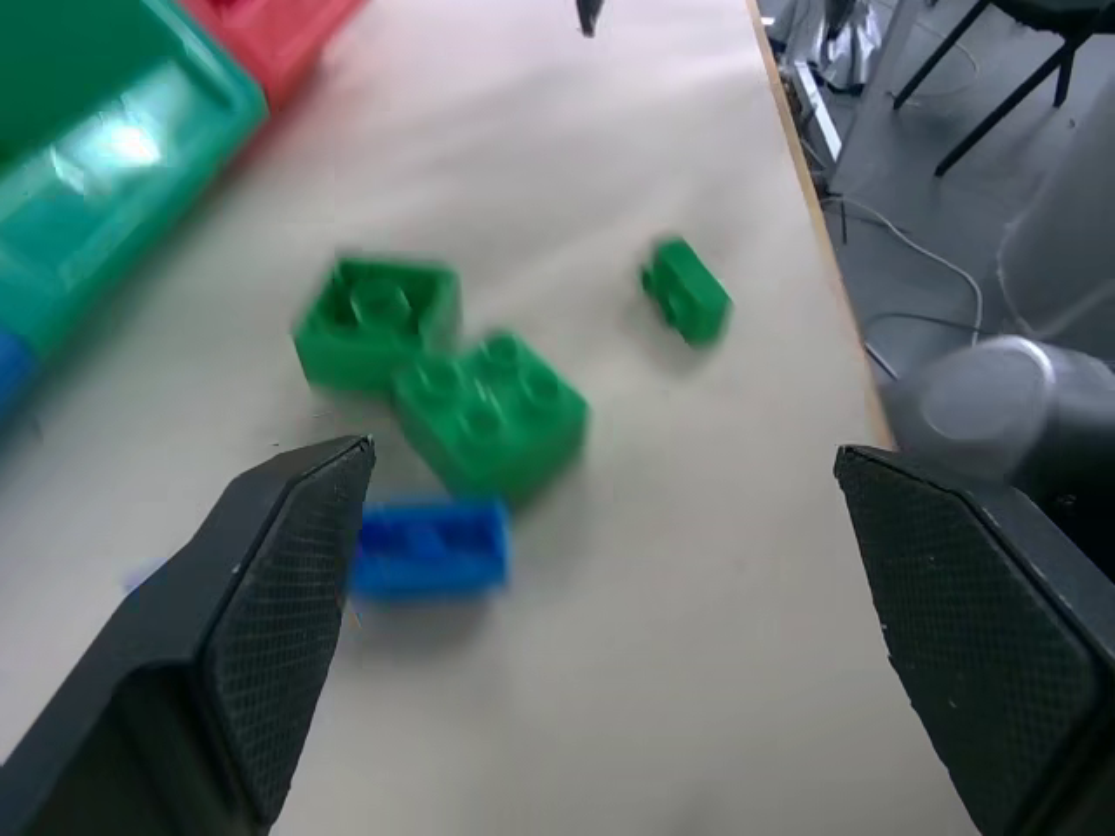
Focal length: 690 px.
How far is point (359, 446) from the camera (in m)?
0.098
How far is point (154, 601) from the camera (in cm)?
6.0
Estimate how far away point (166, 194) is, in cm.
18.2
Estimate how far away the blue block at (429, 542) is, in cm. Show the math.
Real size: about 1.9 cm
Opposite edges: (427, 501), (432, 597)
Size in the image = sqrt((432 - 427)^2 + (597 - 501)^2) = 96 px
Distance = focal length * real size / size in the image = 690 * 1.9 / 96 = 13.7 cm
